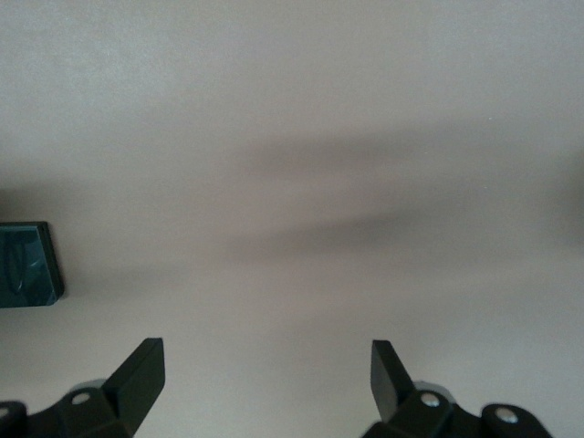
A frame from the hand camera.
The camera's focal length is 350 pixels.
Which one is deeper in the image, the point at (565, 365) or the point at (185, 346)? point at (565, 365)
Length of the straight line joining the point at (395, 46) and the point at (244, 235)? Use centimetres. 22.4
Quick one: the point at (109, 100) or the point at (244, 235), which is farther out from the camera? point at (244, 235)
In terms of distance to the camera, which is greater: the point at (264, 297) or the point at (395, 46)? point at (264, 297)
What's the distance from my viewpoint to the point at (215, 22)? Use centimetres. 29.1
